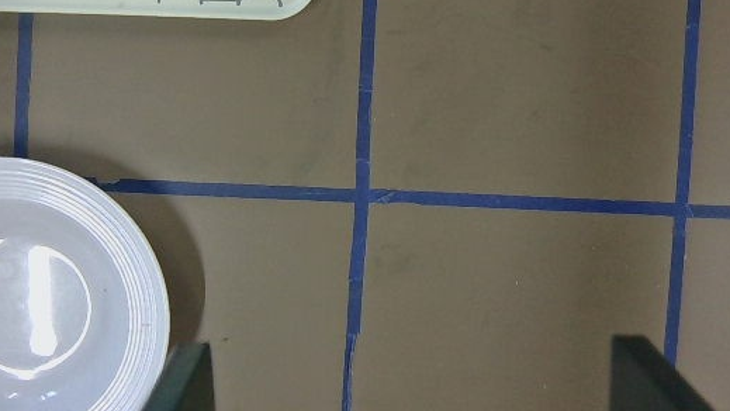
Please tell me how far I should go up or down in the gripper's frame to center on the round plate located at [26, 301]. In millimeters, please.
Down by 108mm
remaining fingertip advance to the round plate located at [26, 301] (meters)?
0.297m
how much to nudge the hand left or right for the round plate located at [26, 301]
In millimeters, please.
Left by 252mm
